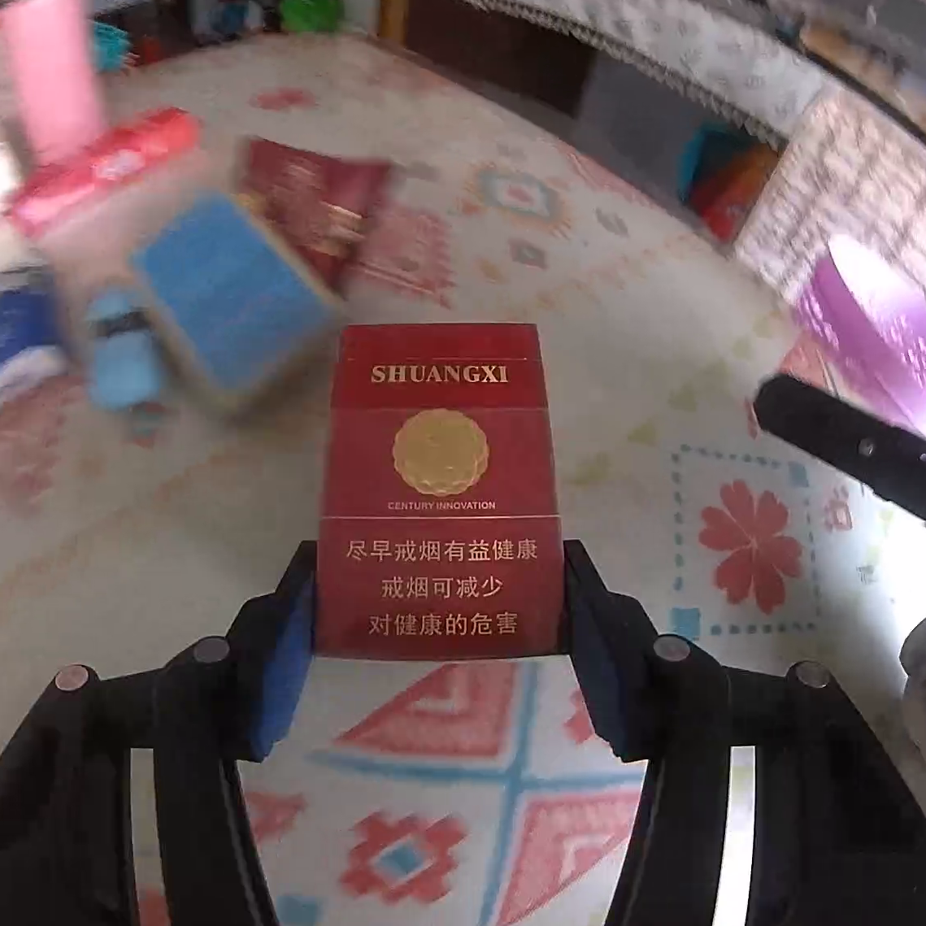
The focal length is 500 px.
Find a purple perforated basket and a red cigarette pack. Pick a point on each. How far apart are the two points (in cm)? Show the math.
Purple perforated basket: at (849, 319), depth ≈ 24.3 cm
Red cigarette pack: at (438, 528), depth ≈ 11.2 cm
Offset in the image plane ≈ 28.4 cm
Depth offset = 24.3 - 11.2 = 13.1 cm
Total distance = sqrt(offset in the image plane^2 + depth offset^2) = sqrt(28.4^2 + 13.1^2) = 31.3 cm
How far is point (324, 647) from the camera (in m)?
0.100
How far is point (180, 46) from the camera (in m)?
2.484
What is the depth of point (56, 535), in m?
0.133
